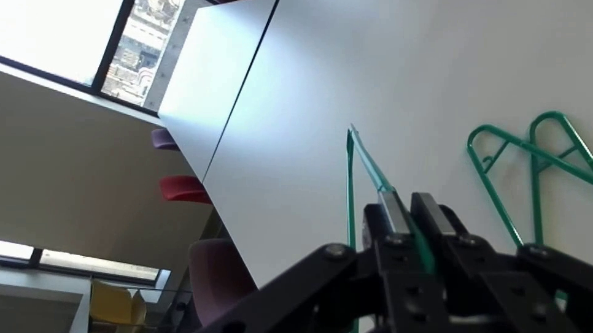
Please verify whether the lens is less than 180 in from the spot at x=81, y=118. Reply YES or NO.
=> YES
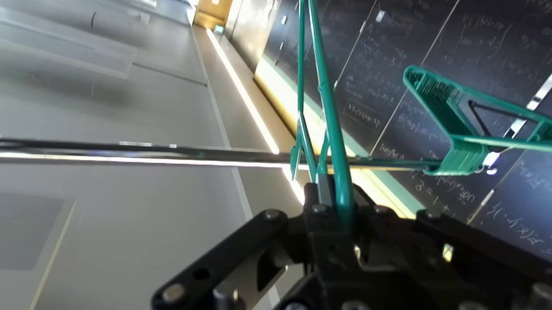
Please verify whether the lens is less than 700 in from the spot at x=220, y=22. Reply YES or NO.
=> YES
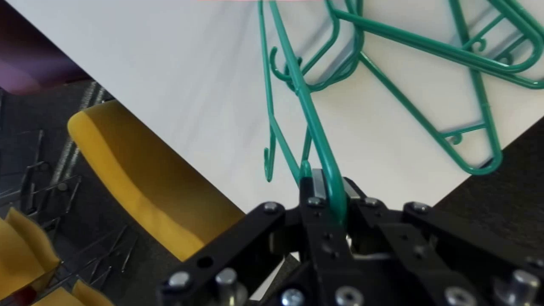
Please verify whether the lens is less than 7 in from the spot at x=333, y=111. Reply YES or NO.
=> NO
